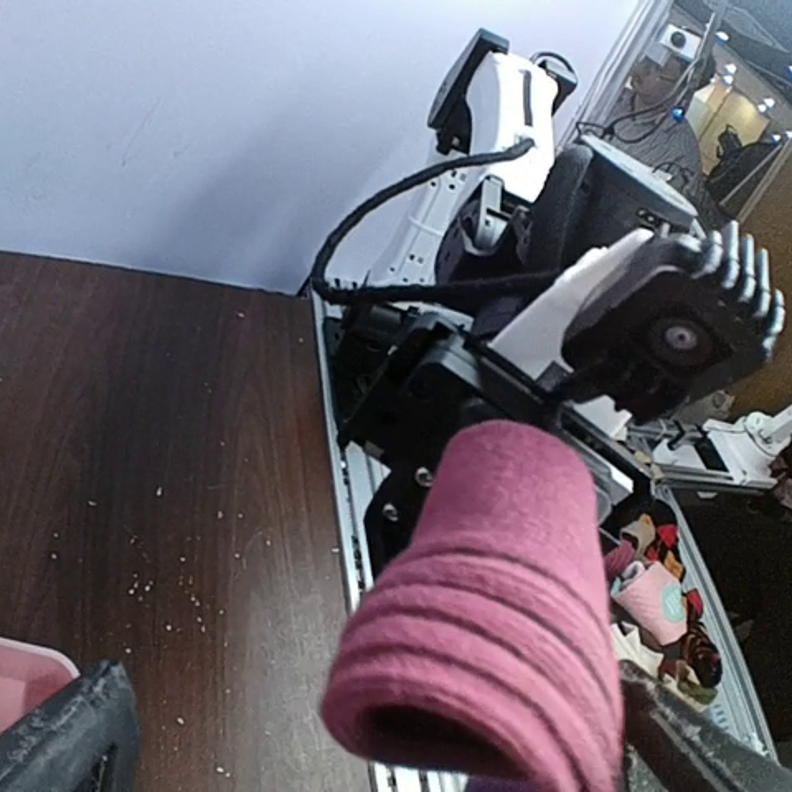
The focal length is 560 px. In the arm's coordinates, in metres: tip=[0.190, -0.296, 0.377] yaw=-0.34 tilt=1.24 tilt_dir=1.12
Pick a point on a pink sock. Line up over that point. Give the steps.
Pink sock: at (476, 667)
Where the gripper would land: (367, 701)
Gap right in the image ≈ 0.002 m
Gap up in the image ≈ -0.006 m (as if seen from straight overhead; perspective puts the point's pixel above the landing spot)
Image right, in the arm's axes = (cos(yaw), sin(yaw)) = (cos(-0.34), sin(-0.34)) = (0.943, -0.333)
Image up, in the arm's axes = (-sin(yaw), cos(yaw)) = (0.333, 0.943)
Move = gap right × image right + gap up × image up = 0.002 × (0.943, -0.333) + (-0.006) × (0.333, 0.943) = (0.000, -0.006) m
Target = tip + move = (0.190, -0.296) + (0.000, -0.006) = (0.190, -0.302) m
Length of the move = √(0.000² + (-0.006)²) = 0.006 m
Lined up to begin with (within 0.02 m)? 0.006 < 0.02, so yes
